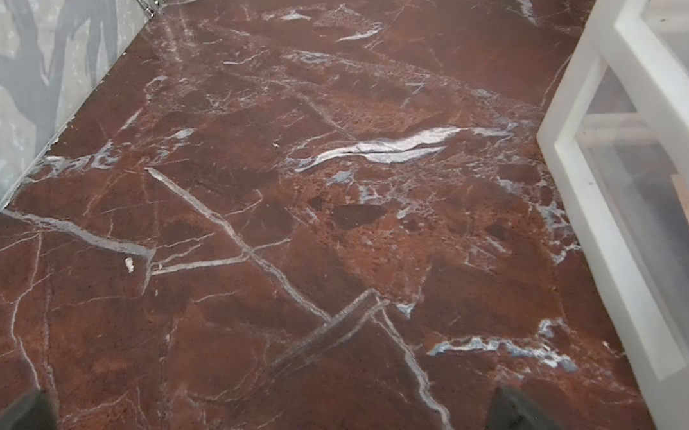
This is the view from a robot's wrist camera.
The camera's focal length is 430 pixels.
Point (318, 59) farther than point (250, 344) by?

My estimate is 11.3 centimeters.

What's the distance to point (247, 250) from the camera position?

Looks like 21.9 centimeters.

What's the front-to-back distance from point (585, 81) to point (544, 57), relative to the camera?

Depth difference is 9.2 centimeters.

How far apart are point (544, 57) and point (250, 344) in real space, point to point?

I get 25.6 centimeters.

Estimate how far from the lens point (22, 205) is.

Roughly 22.9 centimeters.

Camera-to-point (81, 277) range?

20.7 centimeters, roughly.

